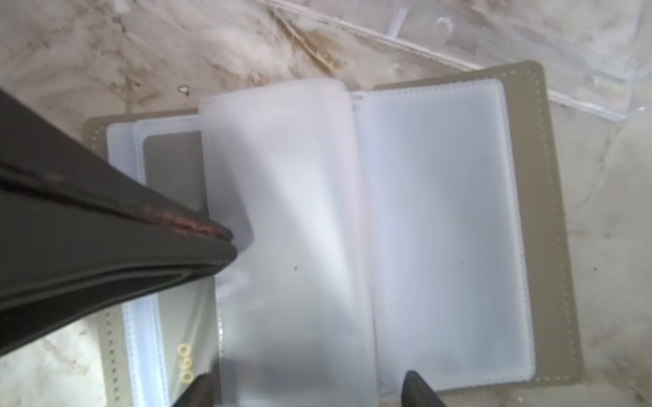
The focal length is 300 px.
Going by depth from the camera, is pixel (594, 46) the nearer one relative to pixel (227, 219)? Return a boolean.
Answer: false
Say the depth of the taupe card holder near (551, 213). Use mm.
Answer: approx. 119 millimeters
please estimate depth for pixel (596, 161)
Use mm.
Answer: approx. 124 millimeters
